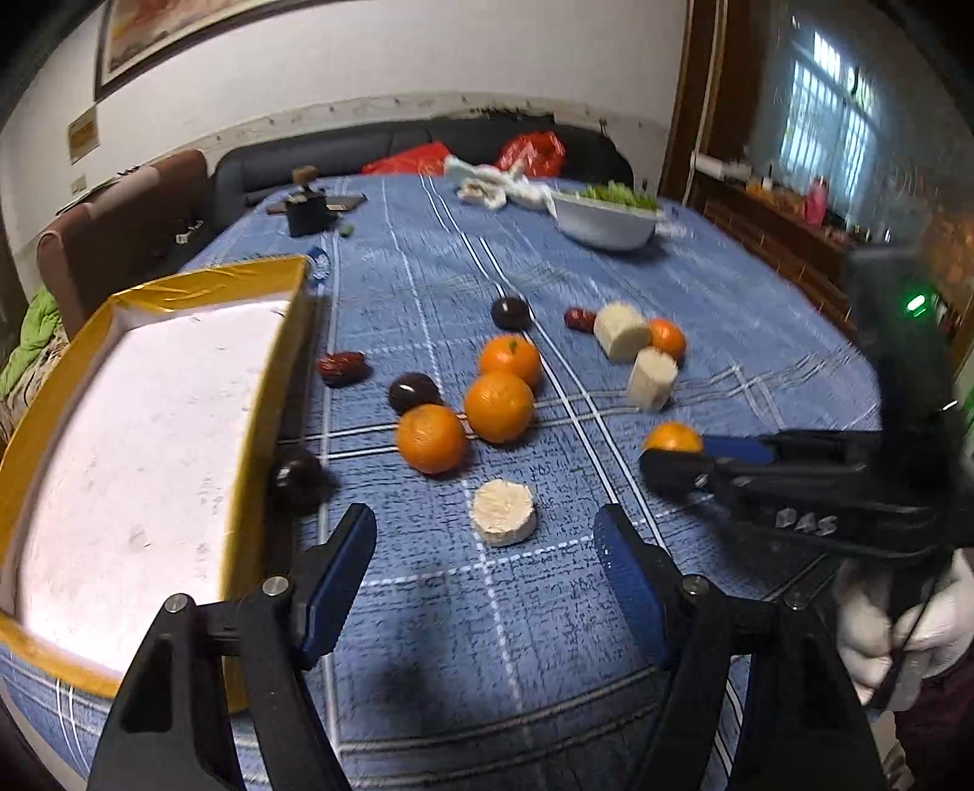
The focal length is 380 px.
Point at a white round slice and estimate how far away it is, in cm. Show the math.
Pixel: (504, 512)
Endpoints: (499, 479), (507, 545)
Apparent span = sqrt((507 - 499)^2 + (545 - 479)^2) = 66 px
Physical span: about 2.9 cm
Distance = focal length * physical span / apparent span = 380 * 2.9 / 66 = 16.7 cm
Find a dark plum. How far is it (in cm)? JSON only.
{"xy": [299, 478], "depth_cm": 15.2}
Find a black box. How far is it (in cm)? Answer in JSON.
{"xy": [308, 210], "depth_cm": 38.4}
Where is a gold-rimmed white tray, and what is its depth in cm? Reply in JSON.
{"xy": [277, 372], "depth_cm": 18.3}
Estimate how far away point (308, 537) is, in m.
0.149
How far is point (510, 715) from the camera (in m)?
0.103
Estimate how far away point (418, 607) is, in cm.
13.3
